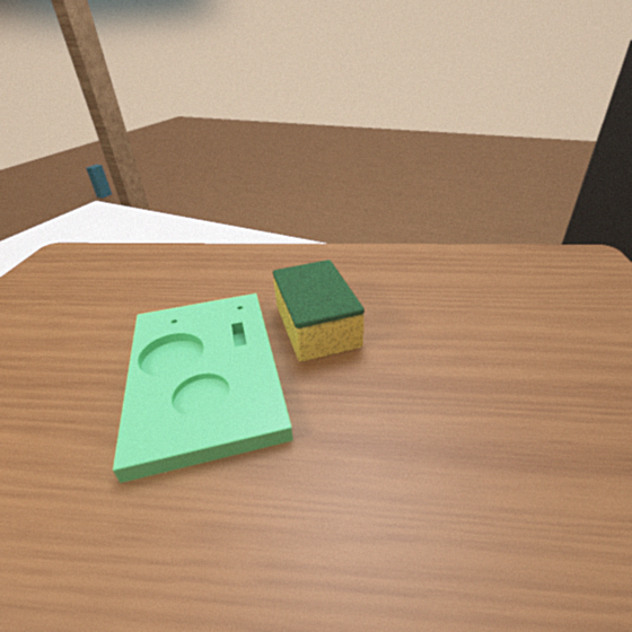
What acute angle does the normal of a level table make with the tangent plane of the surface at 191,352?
~90 deg
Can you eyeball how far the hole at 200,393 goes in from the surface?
~0.2 in
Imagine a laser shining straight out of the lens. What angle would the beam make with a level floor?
~36 deg
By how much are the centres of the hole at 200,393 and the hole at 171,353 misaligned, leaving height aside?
~2.2 in
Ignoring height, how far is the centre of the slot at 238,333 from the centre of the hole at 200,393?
~2.7 in
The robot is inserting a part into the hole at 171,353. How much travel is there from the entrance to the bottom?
~0.3 in
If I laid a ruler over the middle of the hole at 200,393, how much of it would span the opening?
~1.6 in
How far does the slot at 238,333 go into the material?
~0.5 in
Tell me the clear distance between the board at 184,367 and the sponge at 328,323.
~0.7 in
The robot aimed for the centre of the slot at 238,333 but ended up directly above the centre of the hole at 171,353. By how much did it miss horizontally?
~2.2 in
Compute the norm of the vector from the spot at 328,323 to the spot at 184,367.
~4.8 in
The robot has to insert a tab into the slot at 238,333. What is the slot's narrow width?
~0.4 in
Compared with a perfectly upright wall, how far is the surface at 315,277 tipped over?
~90 deg
